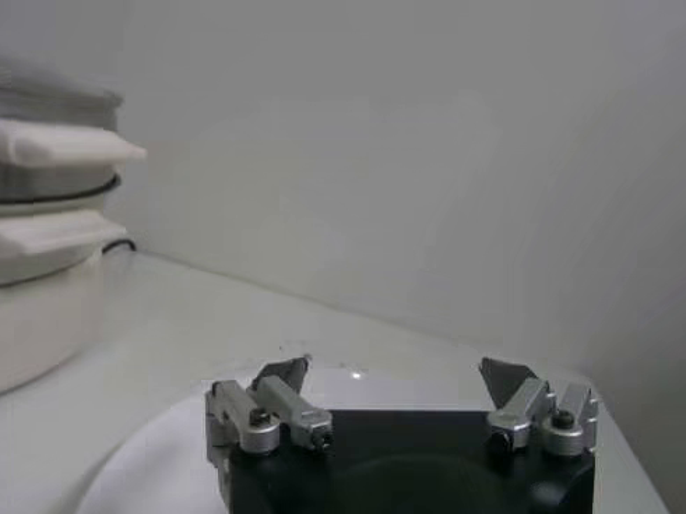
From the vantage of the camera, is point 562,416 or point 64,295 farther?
point 64,295

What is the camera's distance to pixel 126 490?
10.28 inches

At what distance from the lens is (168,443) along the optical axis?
0.300 m

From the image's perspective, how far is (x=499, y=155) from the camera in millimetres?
532

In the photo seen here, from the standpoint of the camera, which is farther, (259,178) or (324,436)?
(259,178)

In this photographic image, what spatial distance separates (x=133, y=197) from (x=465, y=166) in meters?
0.455

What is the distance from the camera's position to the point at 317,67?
1.859ft

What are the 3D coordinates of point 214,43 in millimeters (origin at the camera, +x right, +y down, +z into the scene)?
(-160, -267, 595)

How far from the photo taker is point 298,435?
0.481 feet

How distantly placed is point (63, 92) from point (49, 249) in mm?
102

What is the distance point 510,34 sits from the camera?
500 millimetres

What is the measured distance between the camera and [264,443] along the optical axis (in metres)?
0.143

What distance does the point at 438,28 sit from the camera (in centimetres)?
51.9

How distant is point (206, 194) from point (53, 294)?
30.3cm

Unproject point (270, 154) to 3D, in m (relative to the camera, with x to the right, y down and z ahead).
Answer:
(-0.092, -0.131, 0.602)

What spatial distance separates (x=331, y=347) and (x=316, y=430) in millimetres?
366

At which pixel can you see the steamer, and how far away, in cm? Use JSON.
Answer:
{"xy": [6, 252], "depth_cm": 29.1}

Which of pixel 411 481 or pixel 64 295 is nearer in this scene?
pixel 411 481
